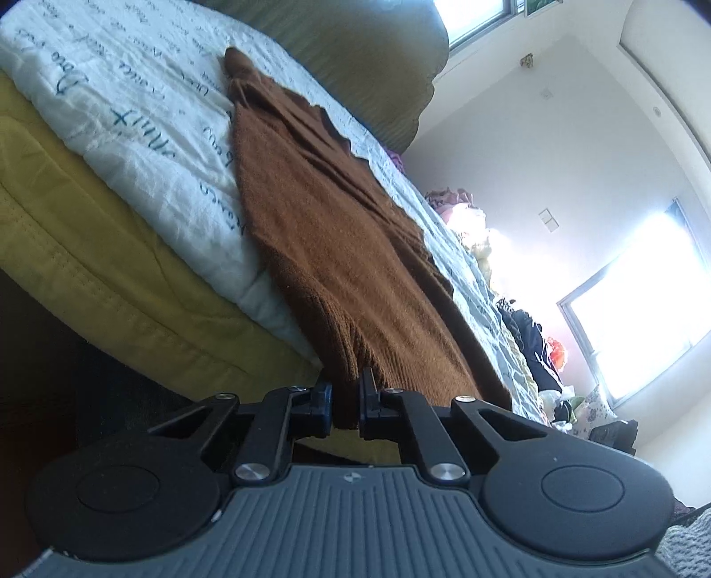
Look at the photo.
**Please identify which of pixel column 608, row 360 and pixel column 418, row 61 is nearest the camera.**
pixel column 418, row 61

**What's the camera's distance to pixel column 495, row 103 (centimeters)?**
218.9

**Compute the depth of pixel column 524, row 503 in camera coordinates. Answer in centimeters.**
4.7

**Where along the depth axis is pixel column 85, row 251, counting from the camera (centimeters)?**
10.8

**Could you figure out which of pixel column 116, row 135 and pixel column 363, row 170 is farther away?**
pixel column 363, row 170

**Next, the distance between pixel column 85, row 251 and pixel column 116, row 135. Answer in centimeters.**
5.3

